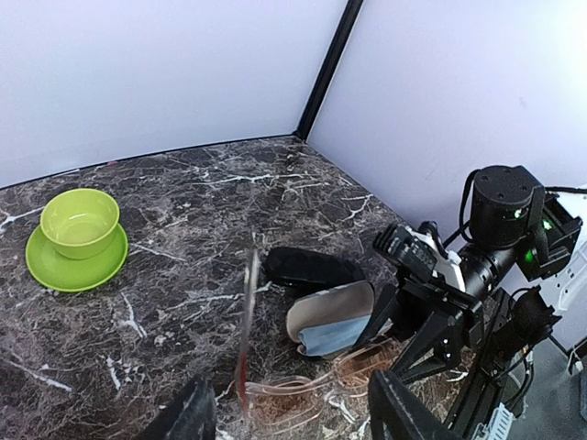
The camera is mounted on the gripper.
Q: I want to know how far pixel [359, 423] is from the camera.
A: 32.5 centimeters
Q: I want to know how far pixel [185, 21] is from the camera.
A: 48.2 centimeters
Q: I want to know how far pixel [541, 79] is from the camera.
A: 47.1 centimeters
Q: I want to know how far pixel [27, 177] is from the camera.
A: 44.5 centimeters
